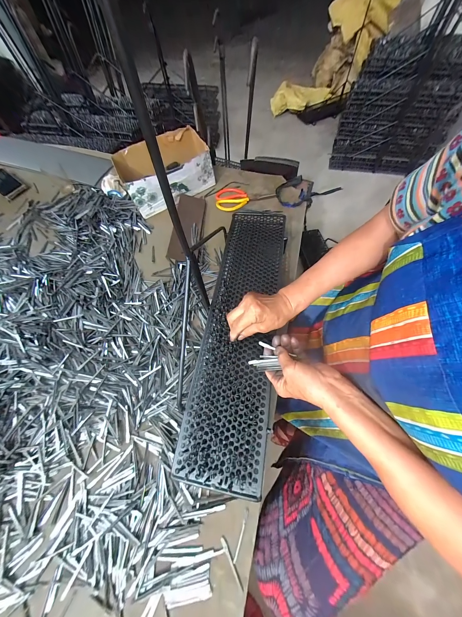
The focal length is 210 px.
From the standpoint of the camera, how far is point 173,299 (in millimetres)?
536

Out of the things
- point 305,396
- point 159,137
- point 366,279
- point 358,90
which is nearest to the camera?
point 305,396

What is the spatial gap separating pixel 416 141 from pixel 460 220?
1606 mm

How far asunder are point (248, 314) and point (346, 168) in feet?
5.369

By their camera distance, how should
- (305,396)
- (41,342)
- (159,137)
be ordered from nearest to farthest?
1. (305,396)
2. (41,342)
3. (159,137)

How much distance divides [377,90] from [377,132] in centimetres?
20.7

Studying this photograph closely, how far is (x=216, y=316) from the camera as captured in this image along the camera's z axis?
439mm

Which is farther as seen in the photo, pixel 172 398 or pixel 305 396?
pixel 172 398

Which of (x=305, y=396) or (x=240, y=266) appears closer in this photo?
(x=305, y=396)

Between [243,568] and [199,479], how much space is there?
15.6 cm

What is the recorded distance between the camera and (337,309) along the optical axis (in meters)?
0.390

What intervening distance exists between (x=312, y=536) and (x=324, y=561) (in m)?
0.026

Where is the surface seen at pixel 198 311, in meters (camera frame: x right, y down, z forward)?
(-0.081, 0.008, 0.523)

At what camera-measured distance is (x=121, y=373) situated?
1.505 ft

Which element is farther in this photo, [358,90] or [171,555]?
[358,90]

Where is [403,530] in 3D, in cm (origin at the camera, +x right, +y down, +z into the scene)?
(24.2, 31.1, 29.3)

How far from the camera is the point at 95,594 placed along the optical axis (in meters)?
0.320

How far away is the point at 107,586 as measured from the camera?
1.062 ft

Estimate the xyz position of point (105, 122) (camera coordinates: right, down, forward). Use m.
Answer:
(-0.622, -0.920, 1.035)

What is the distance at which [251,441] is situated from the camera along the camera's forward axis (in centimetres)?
34.0

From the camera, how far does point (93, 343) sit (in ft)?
1.616

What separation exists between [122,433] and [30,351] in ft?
0.963

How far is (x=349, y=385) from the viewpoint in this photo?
0.285 meters
